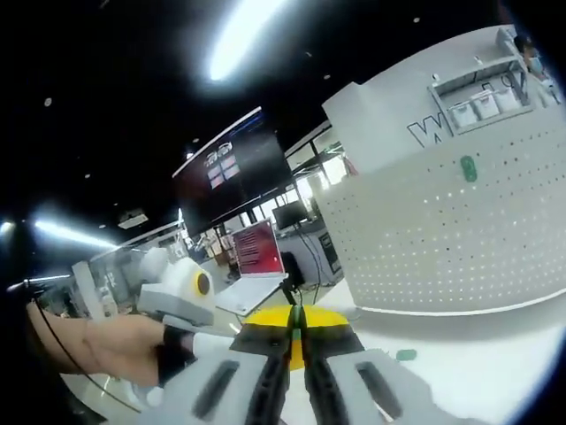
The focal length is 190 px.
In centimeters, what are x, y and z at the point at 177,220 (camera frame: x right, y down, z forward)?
(-391.7, 6.8, 538.0)

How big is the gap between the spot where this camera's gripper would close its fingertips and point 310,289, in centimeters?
263.5

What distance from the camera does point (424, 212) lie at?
291 millimetres

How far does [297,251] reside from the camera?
2.688 metres

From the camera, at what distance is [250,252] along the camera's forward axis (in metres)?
0.865

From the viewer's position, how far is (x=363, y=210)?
0.394m

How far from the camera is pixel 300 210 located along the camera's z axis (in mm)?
3139

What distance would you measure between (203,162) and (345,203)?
2.126 feet

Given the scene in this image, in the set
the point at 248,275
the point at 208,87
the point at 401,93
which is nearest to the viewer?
the point at 248,275

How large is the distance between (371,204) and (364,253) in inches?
5.00

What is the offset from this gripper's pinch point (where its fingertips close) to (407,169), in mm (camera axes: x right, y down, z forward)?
(195, -144, 164)

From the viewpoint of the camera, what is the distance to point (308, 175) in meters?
4.550

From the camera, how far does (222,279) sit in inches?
169.04

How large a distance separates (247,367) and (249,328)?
27mm

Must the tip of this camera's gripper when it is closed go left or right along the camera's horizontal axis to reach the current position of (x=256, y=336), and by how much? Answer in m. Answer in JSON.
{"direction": "left", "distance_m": 0.027}

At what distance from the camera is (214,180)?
737 millimetres

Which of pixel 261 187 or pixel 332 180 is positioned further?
pixel 332 180

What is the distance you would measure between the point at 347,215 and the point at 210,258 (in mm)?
4627

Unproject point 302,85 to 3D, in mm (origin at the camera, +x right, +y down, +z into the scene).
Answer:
(107, -1934, 2239)

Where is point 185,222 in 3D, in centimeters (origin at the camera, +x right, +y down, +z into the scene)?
(-55.5, 2.4, 83.6)

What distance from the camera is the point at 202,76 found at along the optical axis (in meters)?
1.430

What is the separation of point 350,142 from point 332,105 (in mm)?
732

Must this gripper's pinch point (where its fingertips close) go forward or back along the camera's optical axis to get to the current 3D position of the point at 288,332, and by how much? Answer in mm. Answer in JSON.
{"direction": "back", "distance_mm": 54}

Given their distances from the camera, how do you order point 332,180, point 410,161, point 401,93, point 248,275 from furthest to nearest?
point 332,180 → point 401,93 → point 248,275 → point 410,161

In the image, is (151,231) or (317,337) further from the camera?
(151,231)

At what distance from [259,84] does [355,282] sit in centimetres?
253.0
